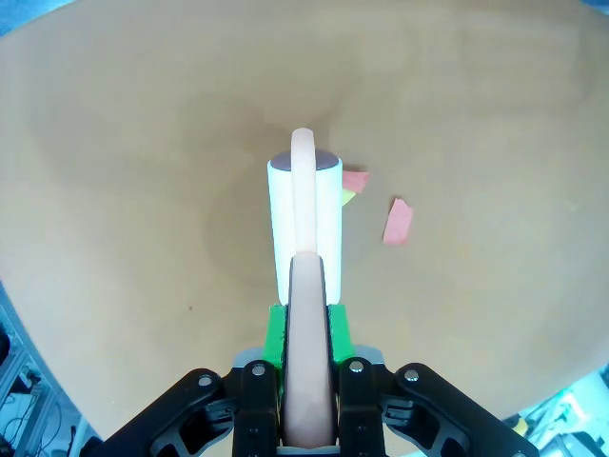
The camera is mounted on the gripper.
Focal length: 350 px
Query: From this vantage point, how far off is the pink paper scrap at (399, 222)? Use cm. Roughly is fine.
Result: About 26 cm.
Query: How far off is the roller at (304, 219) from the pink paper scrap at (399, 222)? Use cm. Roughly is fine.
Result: About 12 cm.
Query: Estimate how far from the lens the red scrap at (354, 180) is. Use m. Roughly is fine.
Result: About 0.24 m.
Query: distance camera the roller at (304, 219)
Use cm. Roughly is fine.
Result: About 16 cm.
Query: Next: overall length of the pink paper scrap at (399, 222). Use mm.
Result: About 36 mm.
